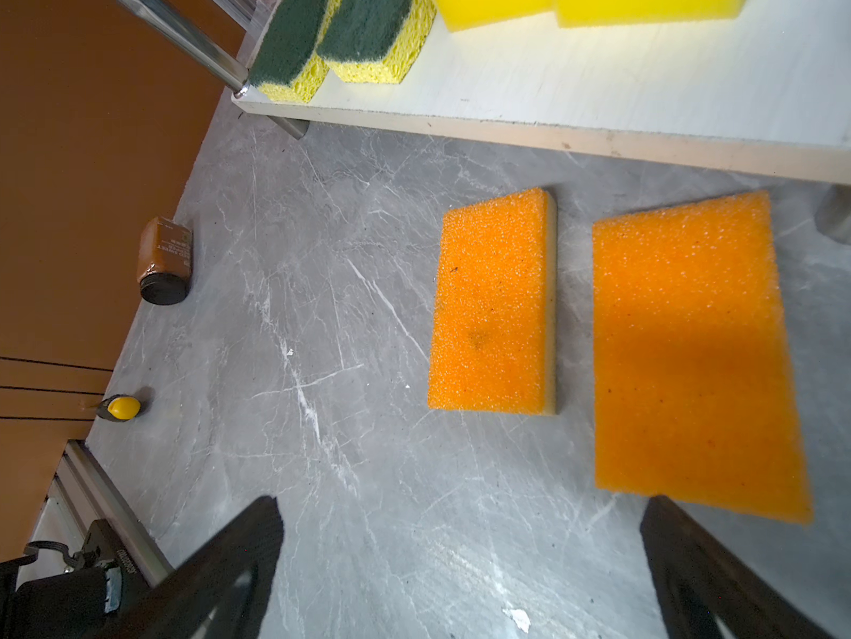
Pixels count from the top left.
> Align with the rectangular orange-topped foam sponge located at [696, 414]: left or right?
right
> How far away does the rectangular orange-topped foam sponge located at [696, 414] sit from the point where this was shot (inches)? Just the number.
5.4
